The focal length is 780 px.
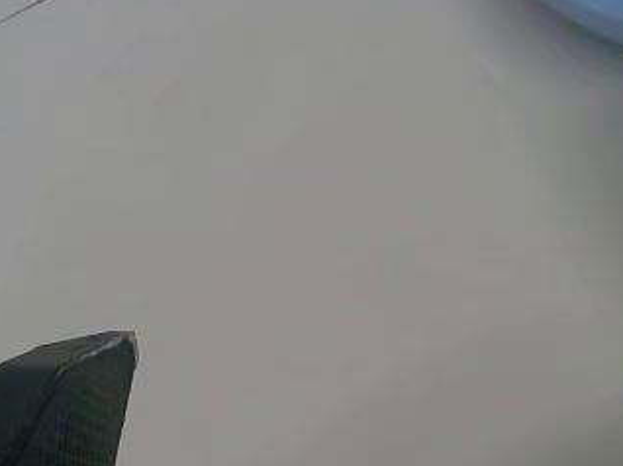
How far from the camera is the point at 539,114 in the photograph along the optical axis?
0.21 metres

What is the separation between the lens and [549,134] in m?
0.21

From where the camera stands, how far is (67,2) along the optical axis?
325 millimetres

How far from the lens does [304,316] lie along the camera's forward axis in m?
0.20

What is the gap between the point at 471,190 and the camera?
0.21m

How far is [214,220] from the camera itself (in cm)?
23.5

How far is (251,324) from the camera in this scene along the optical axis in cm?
20.5

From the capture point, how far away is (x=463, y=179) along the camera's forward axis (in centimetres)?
21.2

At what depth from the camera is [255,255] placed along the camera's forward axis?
221mm
